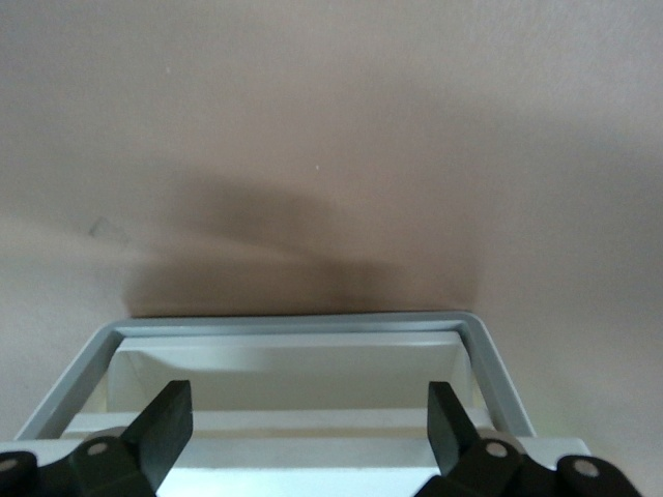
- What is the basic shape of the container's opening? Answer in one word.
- Rectangular
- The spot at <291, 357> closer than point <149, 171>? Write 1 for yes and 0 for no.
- 0
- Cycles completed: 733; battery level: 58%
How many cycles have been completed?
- 733 cycles have been completed.
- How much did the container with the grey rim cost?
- Can't tell from the photo.
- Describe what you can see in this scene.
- Two black gripper fingers reach in from the bottom of the view, over a white container with a grey rim. Behind it is a plain beige surface with a soft brownish shadow.
